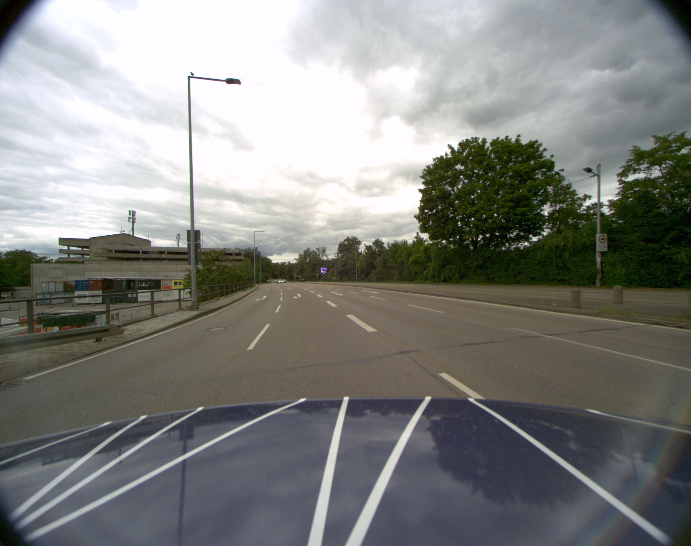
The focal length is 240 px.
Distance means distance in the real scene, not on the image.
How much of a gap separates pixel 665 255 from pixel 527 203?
28.6ft

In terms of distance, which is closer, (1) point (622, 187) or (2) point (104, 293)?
(1) point (622, 187)

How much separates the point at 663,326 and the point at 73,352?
47.6 ft

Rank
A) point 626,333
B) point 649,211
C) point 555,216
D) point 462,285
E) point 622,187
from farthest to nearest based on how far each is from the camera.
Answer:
point 462,285 > point 555,216 > point 622,187 > point 649,211 > point 626,333

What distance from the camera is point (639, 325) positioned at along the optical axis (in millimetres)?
6544

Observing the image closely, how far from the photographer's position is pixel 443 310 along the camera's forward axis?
10.8 meters

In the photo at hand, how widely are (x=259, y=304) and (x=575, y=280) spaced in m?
23.0

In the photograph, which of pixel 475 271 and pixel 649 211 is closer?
pixel 649 211

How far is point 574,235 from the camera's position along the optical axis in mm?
18887

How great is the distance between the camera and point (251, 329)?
8.24m

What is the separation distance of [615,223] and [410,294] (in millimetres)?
15214

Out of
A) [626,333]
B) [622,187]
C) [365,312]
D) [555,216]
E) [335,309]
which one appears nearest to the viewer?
[626,333]

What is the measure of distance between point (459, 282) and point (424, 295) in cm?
1515

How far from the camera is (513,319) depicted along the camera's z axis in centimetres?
828

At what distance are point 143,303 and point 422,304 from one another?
69.6m

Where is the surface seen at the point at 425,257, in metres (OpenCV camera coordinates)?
(11.99, -2.82, 36.98)

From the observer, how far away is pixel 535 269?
68.9ft

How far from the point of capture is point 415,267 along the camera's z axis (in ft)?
120

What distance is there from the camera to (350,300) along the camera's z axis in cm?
1632

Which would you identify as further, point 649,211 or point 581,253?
point 581,253

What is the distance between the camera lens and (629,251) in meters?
16.4

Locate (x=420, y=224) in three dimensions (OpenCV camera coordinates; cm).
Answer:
(933, -642, 3060)

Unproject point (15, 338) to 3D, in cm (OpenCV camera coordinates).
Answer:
(-2295, 434, 1679)
